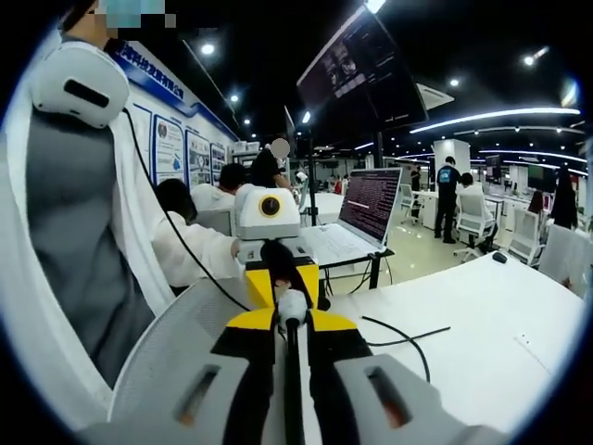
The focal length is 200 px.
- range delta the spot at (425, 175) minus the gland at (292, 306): 4.73 m.
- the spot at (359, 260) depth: 0.52 m.
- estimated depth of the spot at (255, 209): 0.23 m.
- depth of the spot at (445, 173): 2.68 m.
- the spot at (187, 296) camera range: 0.23 m.
